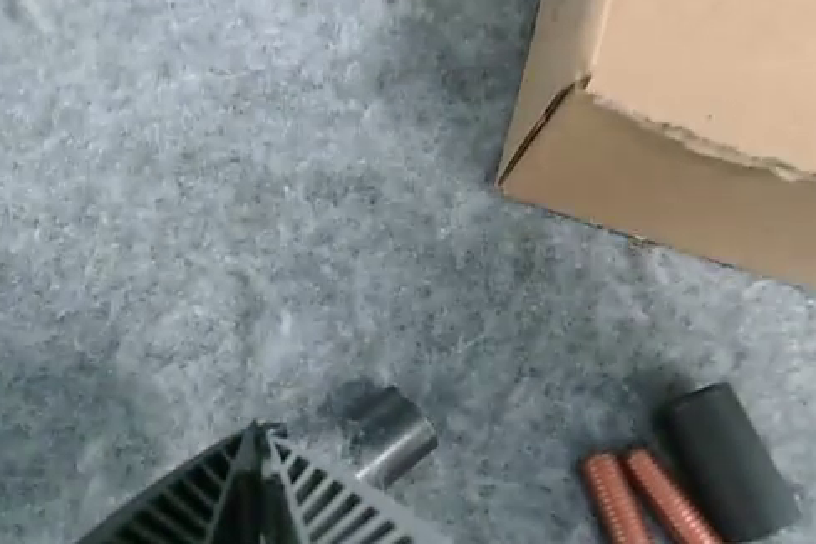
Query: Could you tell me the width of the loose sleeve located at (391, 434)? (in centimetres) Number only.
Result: 1.7
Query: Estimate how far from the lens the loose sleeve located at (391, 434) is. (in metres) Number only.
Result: 0.160
